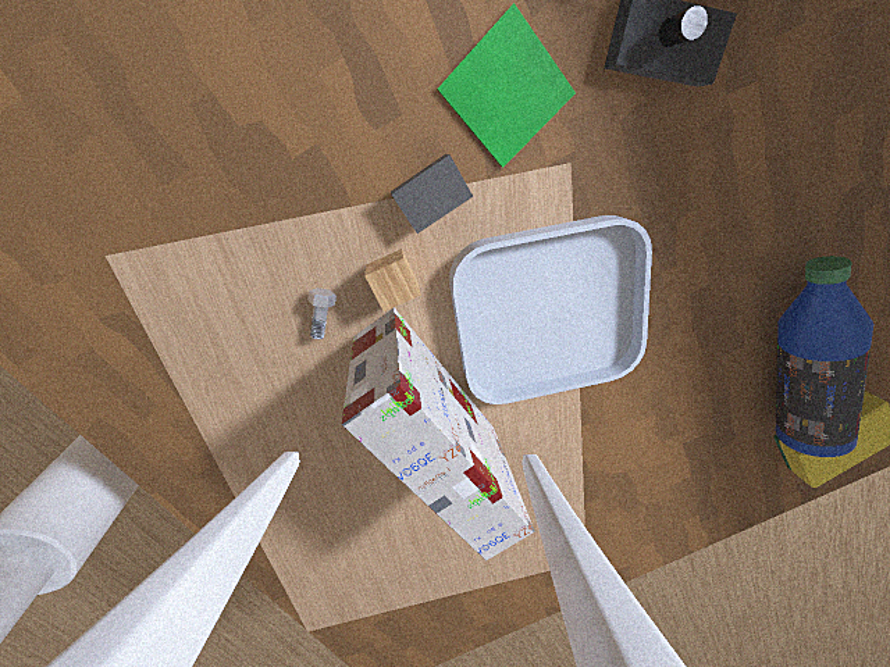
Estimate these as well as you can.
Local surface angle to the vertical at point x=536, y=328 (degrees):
90°
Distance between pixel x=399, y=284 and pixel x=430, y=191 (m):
0.073 m
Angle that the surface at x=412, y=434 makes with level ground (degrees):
0°
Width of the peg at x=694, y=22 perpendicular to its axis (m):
0.018 m
